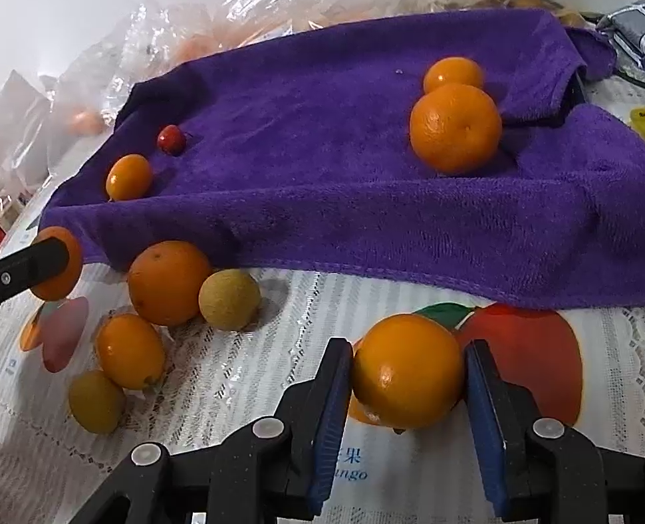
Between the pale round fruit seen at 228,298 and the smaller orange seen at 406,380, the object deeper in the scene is the pale round fruit.
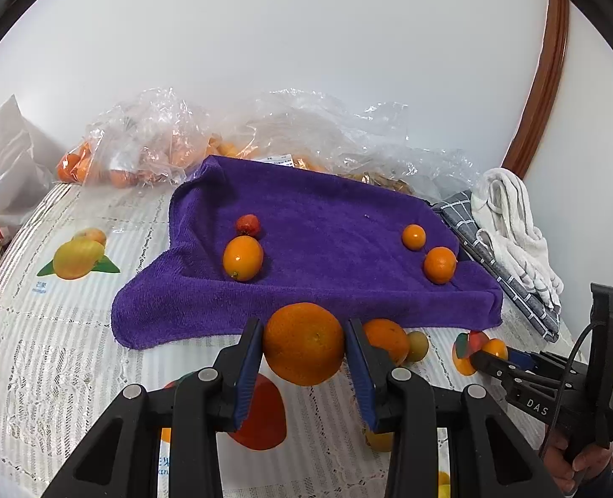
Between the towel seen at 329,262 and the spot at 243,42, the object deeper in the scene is the spot at 243,42.
